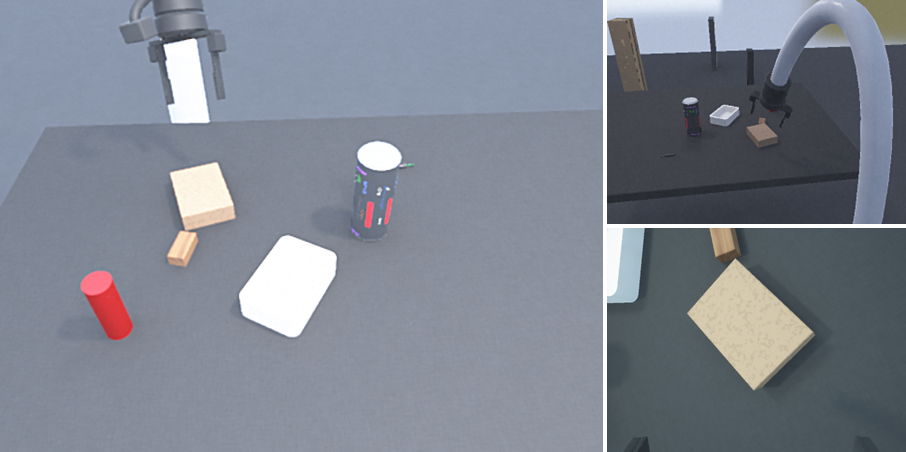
Roughly how far is the tray at (624,263) from the block at (725,243) in the actual scene? Answer: roughly 127 millimeters
What is the Euclidean distance between the box at (749,325) and the spot at (629,324)? Answer: 175 millimeters
Which has the larger depth value, the box at (749,325) or the spot at (629,324)? Answer: the spot at (629,324)
Can you tell how far the block at (725,243) is from the camera? Answer: Roughly 234 millimeters from the viewpoint.
How far apart, point to point, are the spot at (788,380) and the spot at (757,340)? Answer: 52 millimeters
